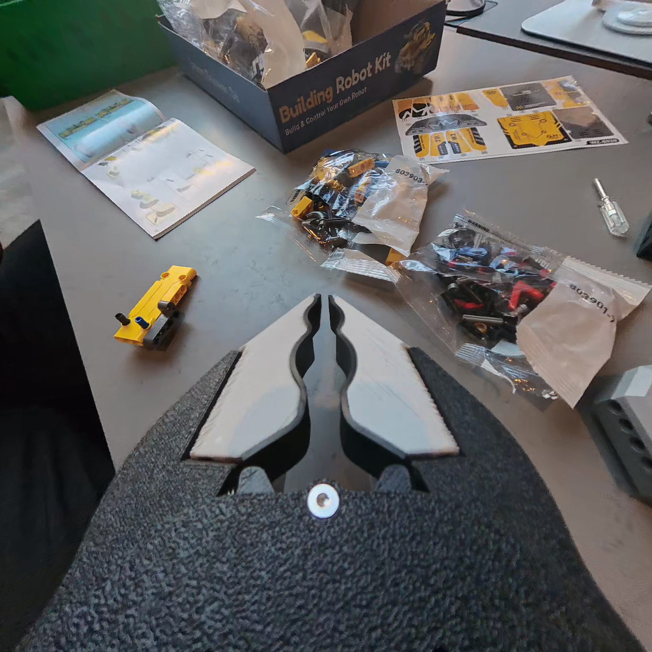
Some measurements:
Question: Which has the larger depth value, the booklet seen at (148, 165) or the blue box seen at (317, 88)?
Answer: The booklet is the farther one.

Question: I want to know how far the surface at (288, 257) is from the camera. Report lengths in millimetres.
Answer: Close to 226 millimetres.

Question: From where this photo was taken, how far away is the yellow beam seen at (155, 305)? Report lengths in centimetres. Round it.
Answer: Depth: 20 centimetres.

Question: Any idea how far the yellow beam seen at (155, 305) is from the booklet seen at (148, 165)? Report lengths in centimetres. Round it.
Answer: I get 21 centimetres.

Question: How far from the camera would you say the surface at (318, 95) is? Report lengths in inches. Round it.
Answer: About 11 inches from the camera.

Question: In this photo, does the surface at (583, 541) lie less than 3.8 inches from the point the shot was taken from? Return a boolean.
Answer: false

